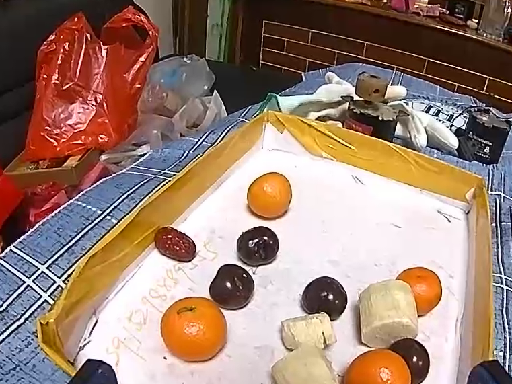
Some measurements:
**Question:** Placing cropped thumbnails of the small dark round fruit at (323,294) and the orange citrus fruit at (192,325) side by side in their original left-to-right order, which would be at the right end, the small dark round fruit at (323,294) or the orange citrus fruit at (192,325)?
[A] the small dark round fruit
[B] the orange citrus fruit
**Answer:** [A] the small dark round fruit

**Question:** Which way, rightward or leftward in the camera's view, must the orange citrus fruit at (192,325) be slid to knock into the small dark round fruit at (323,294)?
[A] rightward
[B] leftward
**Answer:** [A] rightward

